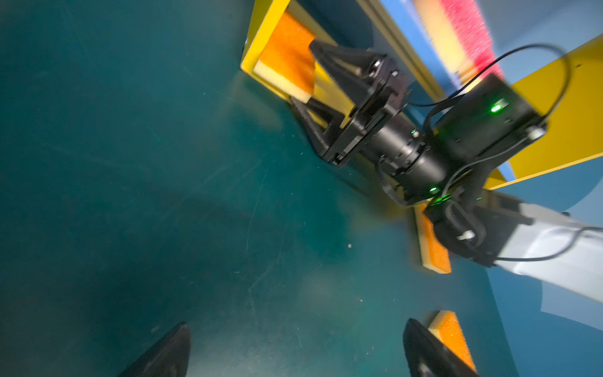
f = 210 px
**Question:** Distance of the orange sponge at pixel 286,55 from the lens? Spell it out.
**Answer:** Twenty-five centimetres.

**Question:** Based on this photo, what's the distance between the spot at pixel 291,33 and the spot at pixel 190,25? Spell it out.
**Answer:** Eleven centimetres.

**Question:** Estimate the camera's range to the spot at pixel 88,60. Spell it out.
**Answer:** Fifteen centimetres.

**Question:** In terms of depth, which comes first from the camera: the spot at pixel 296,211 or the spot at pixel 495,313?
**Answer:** The spot at pixel 296,211.

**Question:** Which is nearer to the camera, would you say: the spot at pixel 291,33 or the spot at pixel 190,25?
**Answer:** The spot at pixel 190,25.

